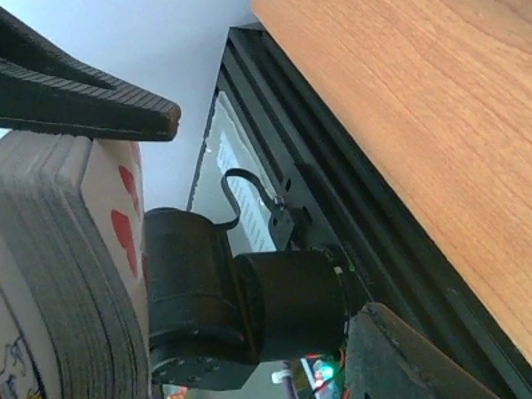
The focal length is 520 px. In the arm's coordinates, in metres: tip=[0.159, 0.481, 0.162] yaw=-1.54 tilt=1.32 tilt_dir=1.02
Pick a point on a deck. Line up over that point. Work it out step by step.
Deck: pixel (62, 331)
Where the gripper would land: right of the image
Offset right in the image ≈ 0.011 m, ignoring height (the point only appears left of the landing spot because of the viewpoint)
Offset up in the image ≈ 0.004 m
Image right, in the arm's axes = (cos(yaw), sin(yaw)) = (cos(-1.54), sin(-1.54)) = (0.031, -1.000)
Image up, in the arm's axes = (-sin(yaw), cos(yaw)) = (1.000, 0.031)
Move = offset right × image right + offset up × image up = 0.011 × (0.031, -1.000) + 0.004 × (1.000, 0.031) = (0.004, -0.011) m
Target = tip + move = (0.159, 0.481) + (0.004, -0.011) = (0.163, 0.470) m
Length of the move = √(0.004² + (-0.011)²) = 0.012 m
Lined up already (within 0.02 m)? 0.012 < 0.02, so yes
